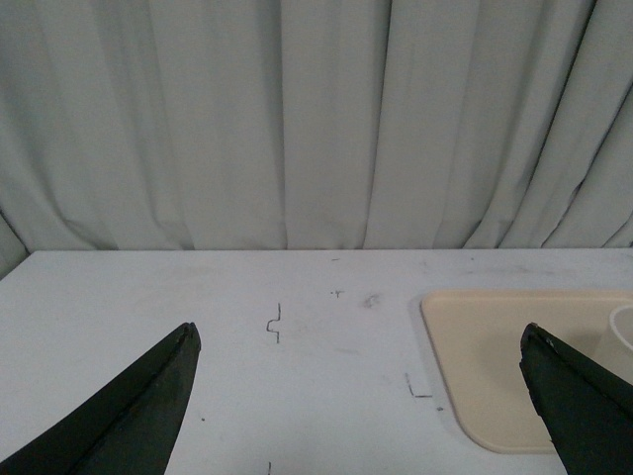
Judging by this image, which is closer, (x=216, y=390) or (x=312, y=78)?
(x=216, y=390)

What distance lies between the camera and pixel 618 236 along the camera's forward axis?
2.000 ft

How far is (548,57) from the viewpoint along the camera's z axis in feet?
1.451

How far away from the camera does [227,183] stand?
53.0 centimetres

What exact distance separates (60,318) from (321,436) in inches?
14.06

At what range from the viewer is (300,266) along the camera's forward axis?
57.9 cm

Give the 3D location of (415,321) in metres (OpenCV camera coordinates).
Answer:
(0.121, 0.094, 0.479)

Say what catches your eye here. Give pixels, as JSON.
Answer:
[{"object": "plate", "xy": [495, 357]}]

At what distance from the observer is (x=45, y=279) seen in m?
0.554

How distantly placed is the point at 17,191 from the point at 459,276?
626mm

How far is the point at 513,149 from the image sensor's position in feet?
1.668

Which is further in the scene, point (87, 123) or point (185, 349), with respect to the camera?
point (87, 123)

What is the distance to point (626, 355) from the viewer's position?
0.324 meters

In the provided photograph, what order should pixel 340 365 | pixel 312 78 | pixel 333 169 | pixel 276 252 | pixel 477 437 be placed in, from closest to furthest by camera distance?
pixel 477 437, pixel 340 365, pixel 312 78, pixel 333 169, pixel 276 252

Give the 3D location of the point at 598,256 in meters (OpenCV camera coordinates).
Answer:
(0.439, 0.021, 0.607)

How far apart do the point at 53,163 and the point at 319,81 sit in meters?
0.369

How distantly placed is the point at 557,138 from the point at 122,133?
0.545m

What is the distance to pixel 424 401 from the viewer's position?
0.379 meters
